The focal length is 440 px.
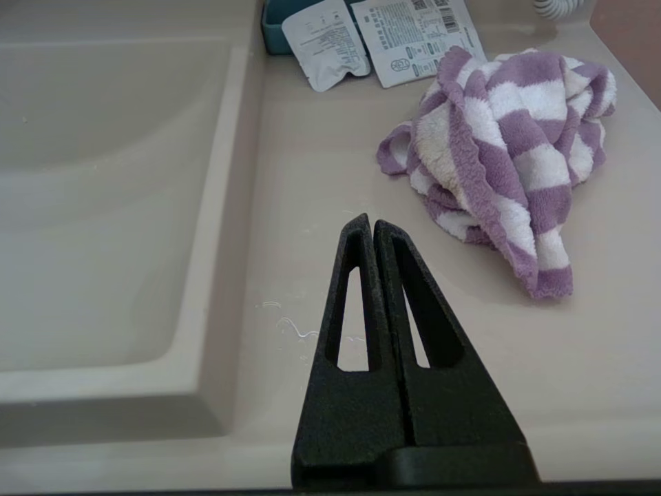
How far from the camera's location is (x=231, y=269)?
280mm

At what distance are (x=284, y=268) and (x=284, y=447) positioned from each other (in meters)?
0.12

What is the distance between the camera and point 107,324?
1.049 ft

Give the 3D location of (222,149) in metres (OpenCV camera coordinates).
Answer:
(-0.075, -0.068, 0.308)

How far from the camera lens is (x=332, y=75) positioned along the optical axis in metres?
0.41

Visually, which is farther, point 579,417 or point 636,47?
point 636,47

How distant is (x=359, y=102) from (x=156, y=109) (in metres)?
0.19

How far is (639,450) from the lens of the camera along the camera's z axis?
0.23 metres

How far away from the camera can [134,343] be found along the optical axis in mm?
305

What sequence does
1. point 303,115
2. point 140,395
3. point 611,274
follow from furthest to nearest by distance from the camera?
point 303,115, point 611,274, point 140,395

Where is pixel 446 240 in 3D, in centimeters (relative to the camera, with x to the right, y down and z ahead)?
(8.5, -0.6, 32.1)

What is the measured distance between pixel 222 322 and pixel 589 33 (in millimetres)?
474

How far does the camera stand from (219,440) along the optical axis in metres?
0.24

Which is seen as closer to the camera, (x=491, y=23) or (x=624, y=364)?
(x=624, y=364)

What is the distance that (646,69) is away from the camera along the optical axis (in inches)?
20.35

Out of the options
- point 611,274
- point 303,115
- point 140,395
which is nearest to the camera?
point 140,395

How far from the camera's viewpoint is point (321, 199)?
0.35 metres

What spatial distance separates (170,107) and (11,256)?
0.19 metres

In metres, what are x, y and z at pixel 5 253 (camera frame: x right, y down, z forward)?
(-0.289, 0.005, 0.399)

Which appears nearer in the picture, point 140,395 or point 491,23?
point 140,395

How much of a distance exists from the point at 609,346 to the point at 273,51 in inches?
15.93

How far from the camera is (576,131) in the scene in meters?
0.33

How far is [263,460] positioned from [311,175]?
0.22 meters
